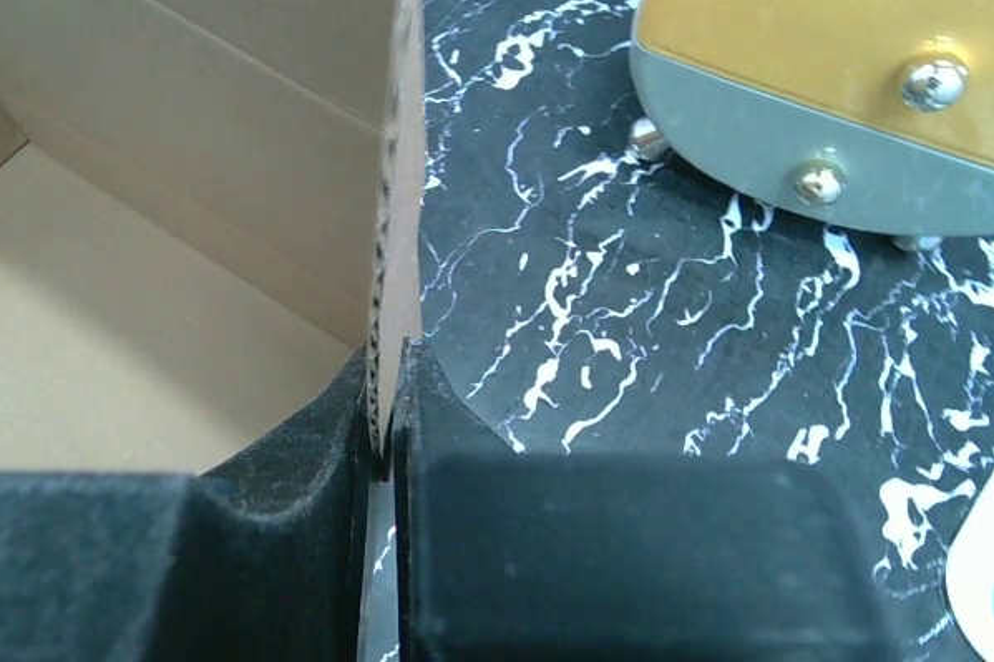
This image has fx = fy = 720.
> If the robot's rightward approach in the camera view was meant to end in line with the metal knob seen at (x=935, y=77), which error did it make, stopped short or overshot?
stopped short
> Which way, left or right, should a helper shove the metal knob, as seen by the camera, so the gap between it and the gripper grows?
right
